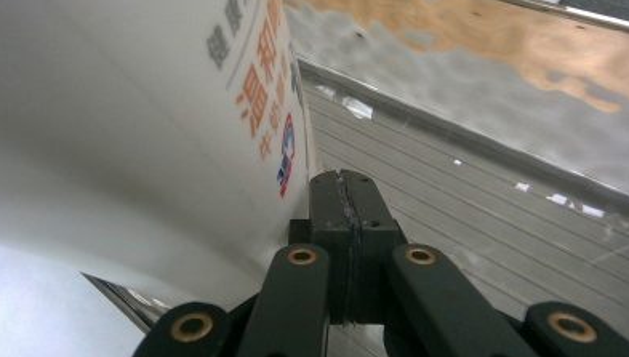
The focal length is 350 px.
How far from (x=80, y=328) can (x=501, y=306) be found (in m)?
0.190

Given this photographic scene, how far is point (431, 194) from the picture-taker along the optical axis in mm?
172

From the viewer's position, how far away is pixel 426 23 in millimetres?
150

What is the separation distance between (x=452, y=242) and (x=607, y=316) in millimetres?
63

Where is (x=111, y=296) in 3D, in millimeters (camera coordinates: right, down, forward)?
(-99, 58, 167)

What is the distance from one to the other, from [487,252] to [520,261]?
0.014 m

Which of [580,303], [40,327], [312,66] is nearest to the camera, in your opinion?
[580,303]

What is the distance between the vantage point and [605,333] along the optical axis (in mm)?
54

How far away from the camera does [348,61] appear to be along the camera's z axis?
200 millimetres

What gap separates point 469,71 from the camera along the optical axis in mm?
157

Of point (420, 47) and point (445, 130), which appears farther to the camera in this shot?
point (445, 130)

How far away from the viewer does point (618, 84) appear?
0.126 m

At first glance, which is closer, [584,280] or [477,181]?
[584,280]

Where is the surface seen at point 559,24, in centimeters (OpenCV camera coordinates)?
(8.4, -5.3, 12.0)

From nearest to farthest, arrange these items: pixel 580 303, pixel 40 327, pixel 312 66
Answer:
pixel 580 303 → pixel 40 327 → pixel 312 66

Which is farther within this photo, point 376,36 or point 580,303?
point 376,36

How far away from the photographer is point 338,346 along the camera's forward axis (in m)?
0.144

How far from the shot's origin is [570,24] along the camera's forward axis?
118 millimetres

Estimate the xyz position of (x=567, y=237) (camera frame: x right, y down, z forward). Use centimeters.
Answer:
(11.2, 2.6, 15.5)

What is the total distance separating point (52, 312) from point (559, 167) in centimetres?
25.6

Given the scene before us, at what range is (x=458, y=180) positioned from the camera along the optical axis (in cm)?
17.3

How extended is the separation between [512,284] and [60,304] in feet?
0.693

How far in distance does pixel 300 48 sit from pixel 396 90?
66 mm
